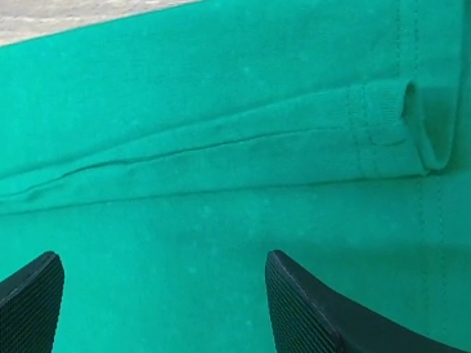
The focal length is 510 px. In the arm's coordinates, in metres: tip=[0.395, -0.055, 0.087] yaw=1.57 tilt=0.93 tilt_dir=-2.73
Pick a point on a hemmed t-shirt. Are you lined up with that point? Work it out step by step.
Hemmed t-shirt: pixel (152, 142)
Spot straight below the gripper: (245, 236)
Offset right in the picture ≈ -0.043 m
Offset up in the picture ≈ 0.040 m
Picture right, in the arm's axes = (cos(yaw), sin(yaw)) = (cos(1.57), sin(1.57)) = (0.001, 1.000)
Picture up, in the arm's axes = (-sin(yaw), cos(yaw)) = (-1.000, 0.001)
Move = offset right × picture right + offset up × picture up = -0.043 × (0.001, 1.000) + 0.040 × (-1.000, 0.001) = (-0.040, -0.043) m
Target = tip + move = (0.395, -0.055) + (-0.040, -0.043) = (0.355, -0.098) m
Length of the move = √((-0.040)² + (-0.043)²) = 0.059 m
Lined up (within 0.02 m)? 0.059 ≥ 0.02, so no
